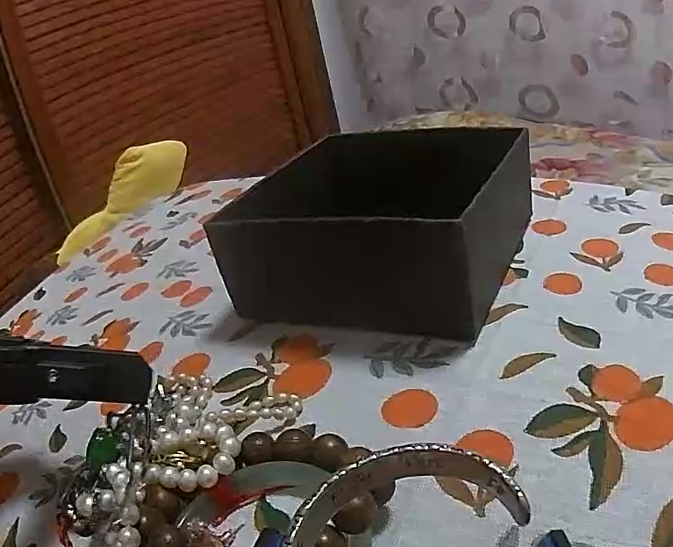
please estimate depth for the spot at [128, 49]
I'd estimate 37.8 in.
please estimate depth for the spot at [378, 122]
I'd estimate 94.4 in.
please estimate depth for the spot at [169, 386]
I'd estimate 9.6 in.
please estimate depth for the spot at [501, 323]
I'd estimate 8.9 in.
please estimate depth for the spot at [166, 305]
I'd estimate 12.8 in.
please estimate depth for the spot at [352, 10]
I'd estimate 85.3 in.
